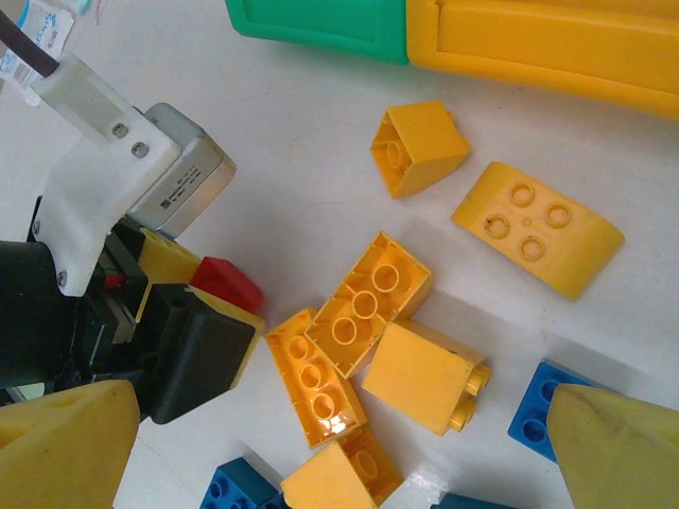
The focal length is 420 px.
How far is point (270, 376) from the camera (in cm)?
24.0
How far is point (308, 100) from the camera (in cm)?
25.2
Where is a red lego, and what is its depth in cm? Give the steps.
Pixel: (229, 281)
Endpoints: (197, 267), (263, 298)
Size in the image = √((263 - 197)² + (298 - 267)²) = 73 px
Actual size ≈ 4.1 cm
Distance from the camera = focal length × actual size / size in the image = 420 × 4.1 / 73 = 23.6 cm
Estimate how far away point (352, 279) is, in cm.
20.0
